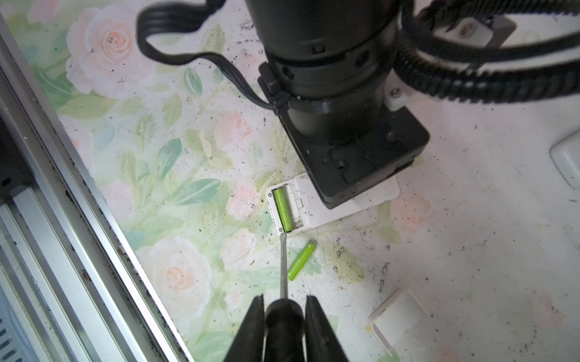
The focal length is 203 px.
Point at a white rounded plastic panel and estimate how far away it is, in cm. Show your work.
Position in the image: (394, 315)
Opposite edges: (377, 336), (416, 300)
Span in pixels = √((416 − 377)² + (336 − 300)²) = 53 px
Actual span ≈ 5.6 cm
Depth = focal length × actual span ÷ span in pixels = 203 × 5.6 ÷ 53 = 21.4 cm
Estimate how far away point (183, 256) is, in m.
0.22
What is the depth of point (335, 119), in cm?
9.9
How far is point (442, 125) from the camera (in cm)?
24.2
